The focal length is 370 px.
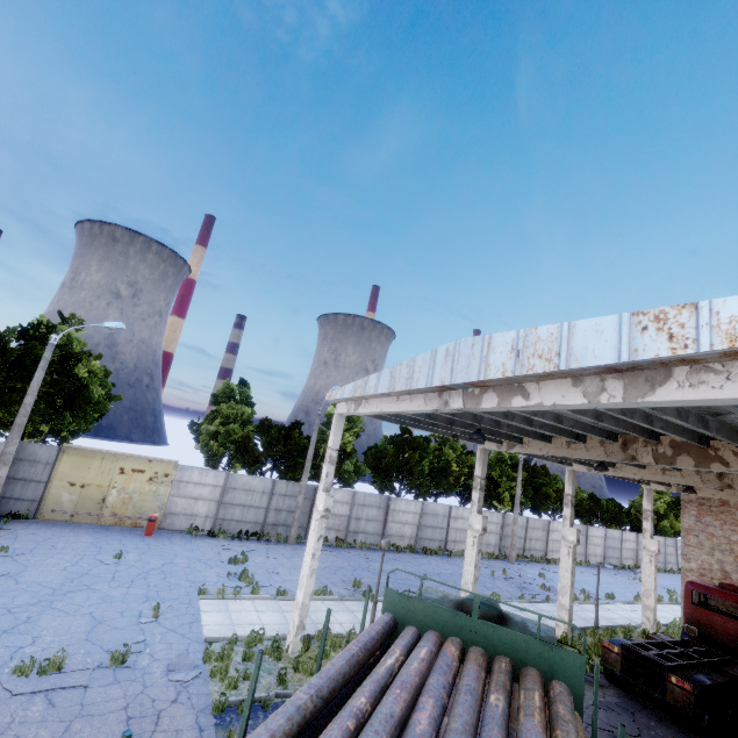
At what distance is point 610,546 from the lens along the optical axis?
40.0 m

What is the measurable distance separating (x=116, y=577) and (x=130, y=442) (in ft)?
231

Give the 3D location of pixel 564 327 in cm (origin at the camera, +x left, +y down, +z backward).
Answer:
(-286, -60, -546)

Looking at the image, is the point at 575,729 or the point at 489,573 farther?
the point at 489,573

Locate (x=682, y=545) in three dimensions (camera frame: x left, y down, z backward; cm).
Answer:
(-1703, 962, -2022)

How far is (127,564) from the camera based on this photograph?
15902 millimetres

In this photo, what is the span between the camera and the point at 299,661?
10699 millimetres

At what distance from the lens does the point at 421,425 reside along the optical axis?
14.9 m

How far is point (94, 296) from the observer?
254 ft

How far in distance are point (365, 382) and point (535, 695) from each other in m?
7.58

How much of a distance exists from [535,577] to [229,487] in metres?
23.3

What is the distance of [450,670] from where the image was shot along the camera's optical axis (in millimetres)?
5248

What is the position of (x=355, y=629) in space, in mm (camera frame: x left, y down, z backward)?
(501, 9285, -13233)

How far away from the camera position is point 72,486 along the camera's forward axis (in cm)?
2005

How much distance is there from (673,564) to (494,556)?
99.1ft

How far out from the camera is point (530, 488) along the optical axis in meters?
42.4

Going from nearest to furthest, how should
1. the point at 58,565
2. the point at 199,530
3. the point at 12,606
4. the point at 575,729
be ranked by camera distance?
the point at 575,729 < the point at 12,606 < the point at 58,565 < the point at 199,530

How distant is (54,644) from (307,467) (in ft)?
51.4

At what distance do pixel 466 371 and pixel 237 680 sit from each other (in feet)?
32.2

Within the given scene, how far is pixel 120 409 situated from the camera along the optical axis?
244 ft

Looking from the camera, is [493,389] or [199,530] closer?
[493,389]

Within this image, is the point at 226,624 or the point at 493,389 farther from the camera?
the point at 226,624

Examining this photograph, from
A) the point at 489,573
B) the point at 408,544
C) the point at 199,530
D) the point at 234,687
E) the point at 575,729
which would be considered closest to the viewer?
the point at 575,729
